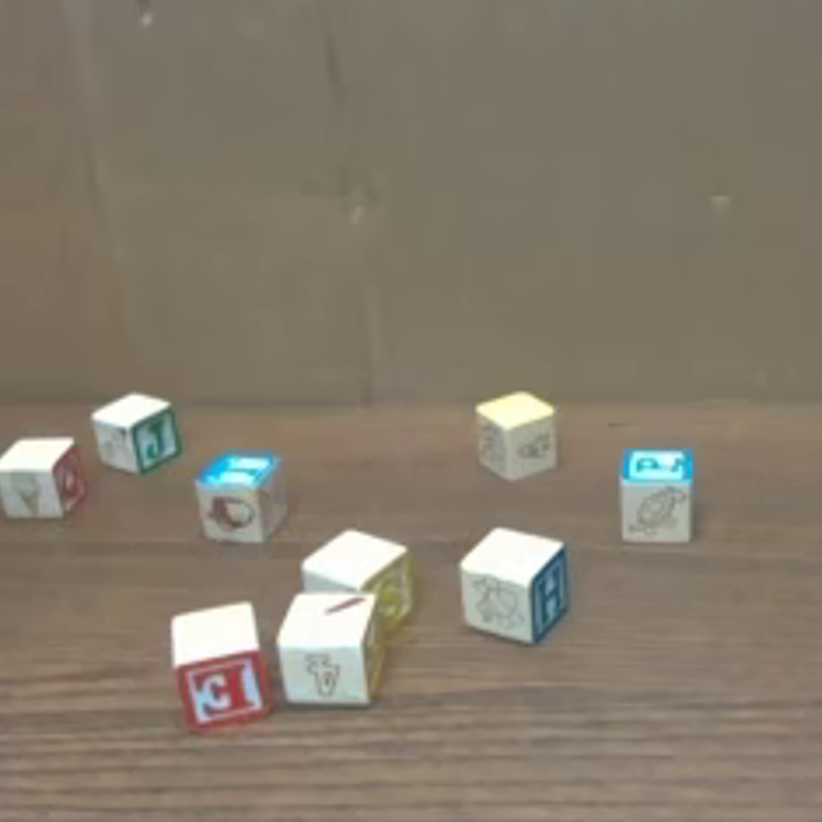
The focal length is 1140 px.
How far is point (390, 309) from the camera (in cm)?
62.3
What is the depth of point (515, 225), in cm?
58.9
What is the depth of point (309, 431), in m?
0.626
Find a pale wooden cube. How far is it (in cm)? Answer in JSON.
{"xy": [519, 438], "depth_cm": 54.3}
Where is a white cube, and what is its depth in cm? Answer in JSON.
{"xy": [519, 561], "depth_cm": 43.3}
